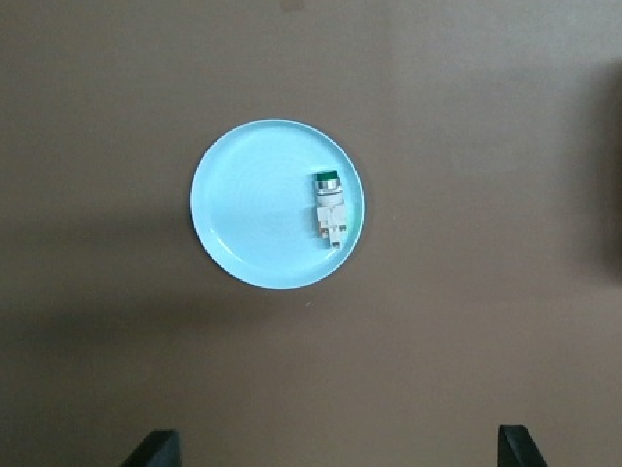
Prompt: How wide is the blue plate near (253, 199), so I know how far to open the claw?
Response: 186 millimeters

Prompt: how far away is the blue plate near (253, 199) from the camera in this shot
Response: 583 millimeters

